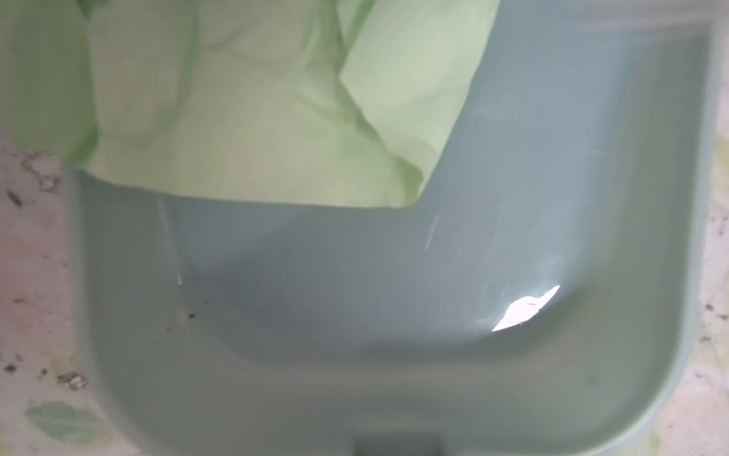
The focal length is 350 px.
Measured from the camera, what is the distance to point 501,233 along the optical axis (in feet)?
0.285

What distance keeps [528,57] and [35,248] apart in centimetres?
12.9

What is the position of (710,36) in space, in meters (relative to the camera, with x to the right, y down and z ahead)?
(0.082, -0.042, 0.077)

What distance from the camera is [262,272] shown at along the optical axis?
0.093m

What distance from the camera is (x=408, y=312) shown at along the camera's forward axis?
0.303 feet

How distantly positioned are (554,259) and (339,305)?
0.057m

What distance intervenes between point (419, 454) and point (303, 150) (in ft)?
0.203

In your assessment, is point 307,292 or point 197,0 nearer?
point 197,0

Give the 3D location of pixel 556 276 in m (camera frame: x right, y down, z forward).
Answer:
(0.051, 0.012, 0.089)

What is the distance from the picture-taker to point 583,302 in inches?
3.51

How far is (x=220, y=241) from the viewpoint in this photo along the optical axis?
93mm

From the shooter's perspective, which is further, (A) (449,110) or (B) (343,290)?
(B) (343,290)

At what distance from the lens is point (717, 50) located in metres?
0.078

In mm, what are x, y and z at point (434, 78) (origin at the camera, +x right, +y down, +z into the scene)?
(14, -27, 69)

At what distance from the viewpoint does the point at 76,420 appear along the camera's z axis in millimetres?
111

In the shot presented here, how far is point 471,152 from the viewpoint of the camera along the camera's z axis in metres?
0.083

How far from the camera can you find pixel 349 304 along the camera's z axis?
0.093 m

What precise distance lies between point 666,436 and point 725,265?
0.178 ft

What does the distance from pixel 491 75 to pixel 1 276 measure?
0.434 ft

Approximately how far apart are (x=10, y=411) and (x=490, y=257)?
5.58 inches
